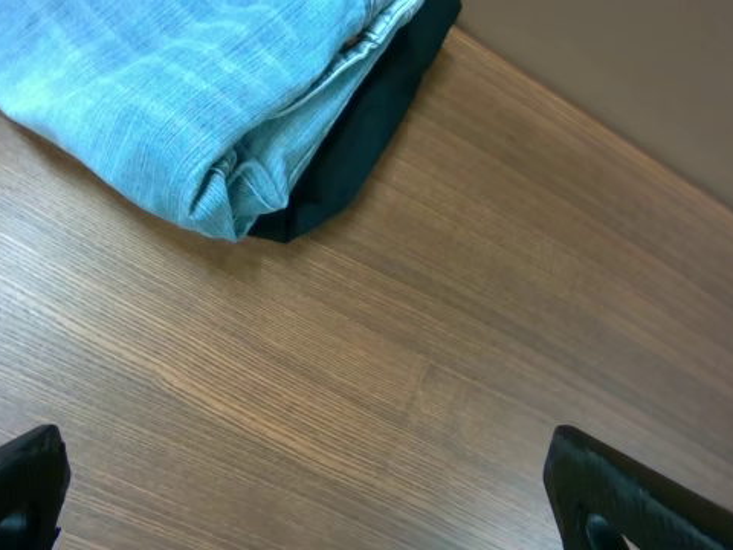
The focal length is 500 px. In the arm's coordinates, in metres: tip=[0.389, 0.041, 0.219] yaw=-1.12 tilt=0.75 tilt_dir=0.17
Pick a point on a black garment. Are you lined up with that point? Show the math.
Black garment: at (362, 130)
Where the gripper would land, going straight down: (216, 418)
Error right in the picture ≈ 0.085 m
Error up in the picture ≈ 0.192 m
Picture right, in the arm's axes = (cos(yaw), sin(yaw)) = (cos(-1.12), sin(-1.12)) = (0.436, -0.900)
Picture up, in the arm's axes = (-sin(yaw), cos(yaw)) = (0.900, 0.436)
Move = error right × picture right + error up × picture up = 0.085 × (0.436, -0.900) + 0.192 × (0.900, 0.436) = (0.210, 0.007) m
New position = tip + move = (0.389, 0.041) + (0.210, 0.007) = (0.599, 0.048) m
Length of the move = √(0.210² + 0.007²) = 0.210 m
Lined up (within 0.02 m)? 0.210 ≥ 0.02, so no
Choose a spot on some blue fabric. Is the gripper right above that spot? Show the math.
Blue fabric: at (190, 92)
Where the gripper would land, going straight down: (216, 418)
Error right in the picture ≈ -0.029 m
Error up in the picture ≈ 0.162 m
Picture right, in the arm's axes = (cos(yaw), sin(yaw)) = (cos(-1.12), sin(-1.12)) = (0.436, -0.900)
Picture up, in the arm's axes = (-sin(yaw), cos(yaw)) = (0.900, 0.436)
Move = error right × picture right + error up × picture up = -0.029 × (0.436, -0.900) + 0.162 × (0.900, 0.436) = (0.133, 0.097) m
New position = tip + move = (0.389, 0.041) + (0.133, 0.097) = (0.522, 0.138) m
Length of the move = √(0.133² + 0.097²) = 0.165 m
Lined up (within 0.02 m)? 0.165 ≥ 0.02, so no
